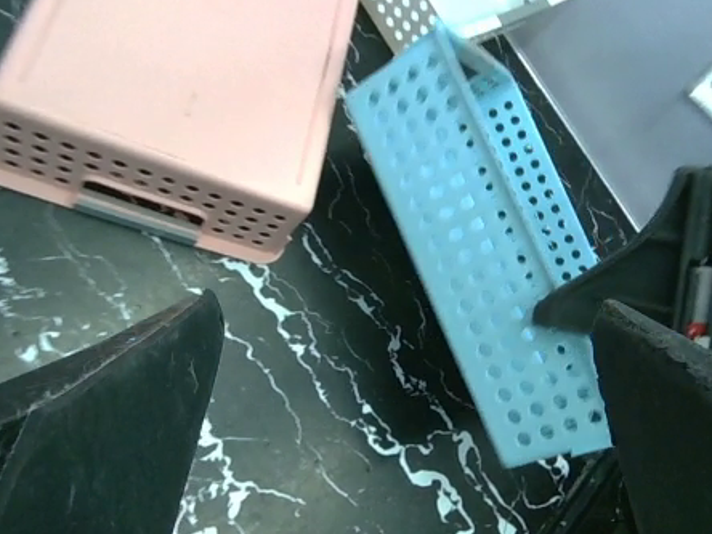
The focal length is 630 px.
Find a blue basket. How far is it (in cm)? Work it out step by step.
Location: (489, 228)
Edge pixels: (412, 47), (587, 451)
Span in pixels = √((587 − 412)² + (451 − 47)²) = 440 px
True span ≈ 26.3 cm
Distance = focal length × true span ÷ span in pixels = 630 × 26.3 ÷ 440 = 37.7 cm
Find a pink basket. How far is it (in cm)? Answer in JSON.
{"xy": [164, 80], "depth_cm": 38.2}
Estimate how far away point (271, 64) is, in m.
0.43
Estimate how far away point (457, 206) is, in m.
0.39
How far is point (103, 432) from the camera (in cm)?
9.3
